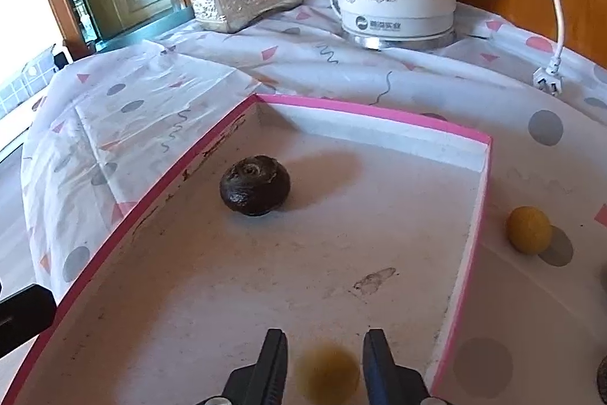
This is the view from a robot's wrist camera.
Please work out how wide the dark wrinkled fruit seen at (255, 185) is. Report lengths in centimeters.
4.4cm
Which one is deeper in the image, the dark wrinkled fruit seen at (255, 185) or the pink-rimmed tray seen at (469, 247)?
the dark wrinkled fruit
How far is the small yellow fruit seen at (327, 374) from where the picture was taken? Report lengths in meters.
0.136m
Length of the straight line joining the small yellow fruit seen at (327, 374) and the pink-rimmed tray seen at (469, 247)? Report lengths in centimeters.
9.0cm
